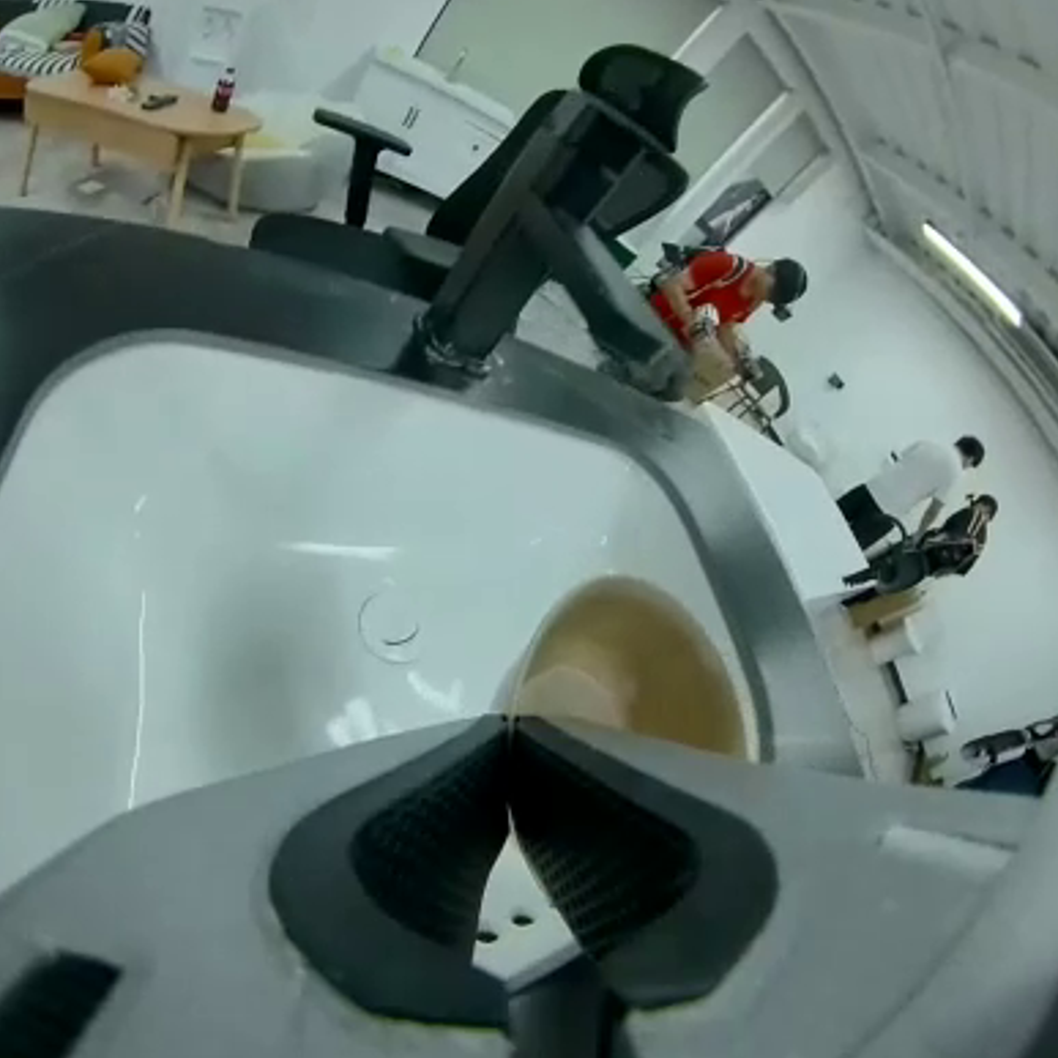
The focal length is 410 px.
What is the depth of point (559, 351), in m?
2.219
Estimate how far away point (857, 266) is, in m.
3.316
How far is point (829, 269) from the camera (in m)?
3.558
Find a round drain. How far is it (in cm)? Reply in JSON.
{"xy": [389, 624], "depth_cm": 29.9}
